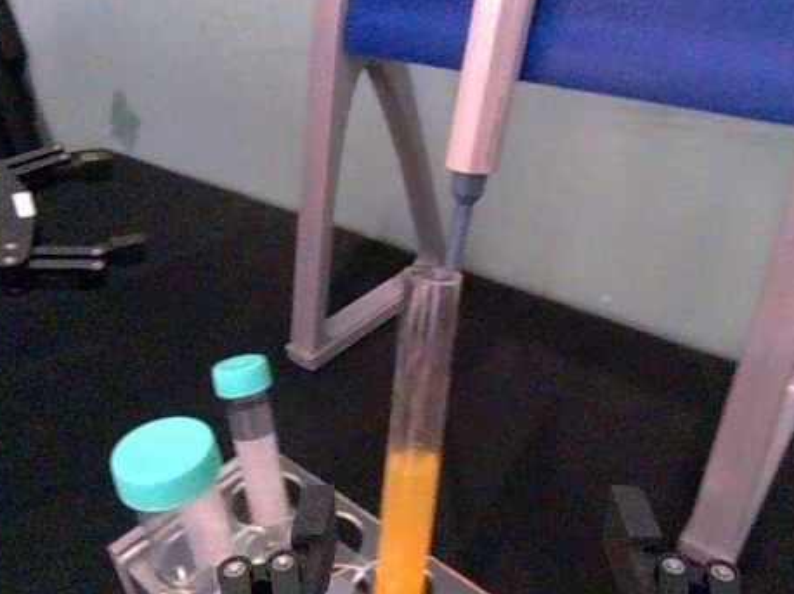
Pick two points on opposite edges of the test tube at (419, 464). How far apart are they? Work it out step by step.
True span: about 1.9 cm
Opposite edges: (386, 461), (440, 467)
Span in pixels = sqrt((440 - 386)^2 + (467 - 461)^2) = 54 px
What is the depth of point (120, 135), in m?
0.845
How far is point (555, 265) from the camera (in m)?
0.534
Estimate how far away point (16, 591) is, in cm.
32.5
